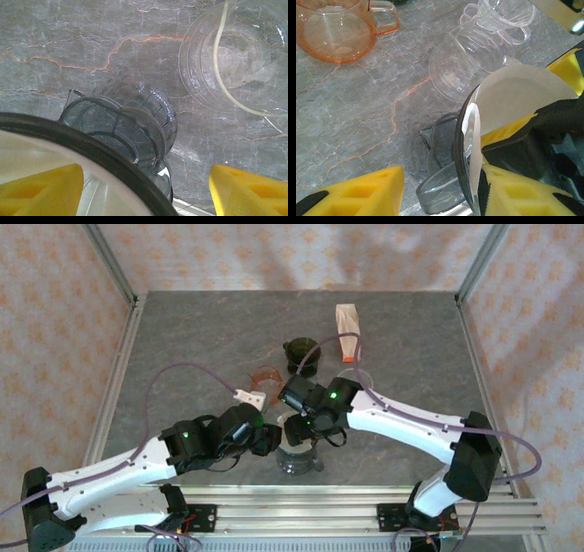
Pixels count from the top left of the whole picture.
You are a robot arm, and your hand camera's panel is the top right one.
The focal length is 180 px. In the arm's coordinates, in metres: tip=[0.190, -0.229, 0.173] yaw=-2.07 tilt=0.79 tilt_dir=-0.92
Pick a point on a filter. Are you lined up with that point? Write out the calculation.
Filter: at (516, 90)
Where the gripper would land if lowered straight down: (396, 161)
Gap right in the picture ≈ 0.055 m
Gap up in the picture ≈ 0.053 m
Picture right, in the arm's axes = (cos(yaw), sin(yaw)) = (cos(-2.07), sin(-2.07)) = (-0.479, -0.878)
Picture up, in the arm's axes = (-sin(yaw), cos(yaw)) = (0.878, -0.479)
Move = gap right × picture right + gap up × picture up = 0.055 × (-0.479, -0.878) + 0.053 × (0.878, -0.479) = (0.020, -0.074) m
Goal = tip + move = (0.190, -0.229) + (0.020, -0.074) = (0.210, -0.303) m
Length of the move = √(0.020² + (-0.074)²) = 0.077 m
Lined up (within 0.02 m)? 0.077 ≥ 0.02, so no
